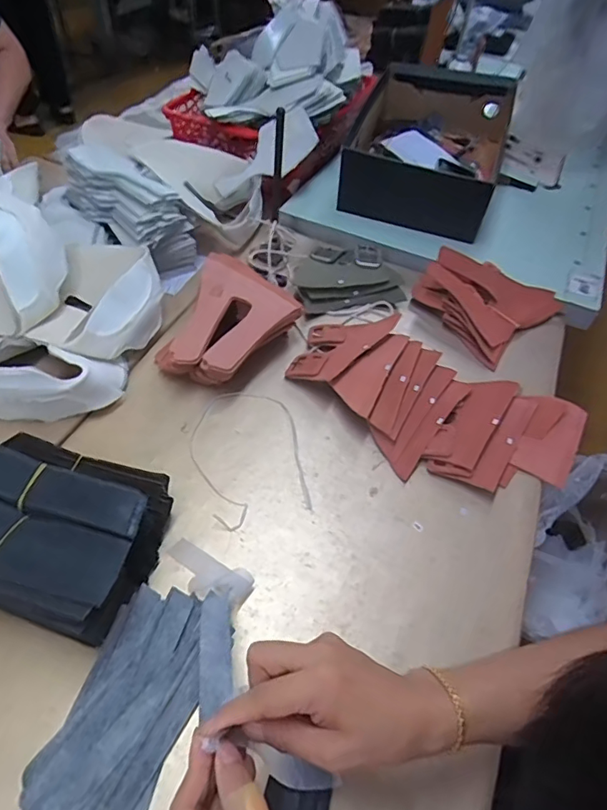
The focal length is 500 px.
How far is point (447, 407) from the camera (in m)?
0.613
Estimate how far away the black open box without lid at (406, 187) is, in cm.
90.9
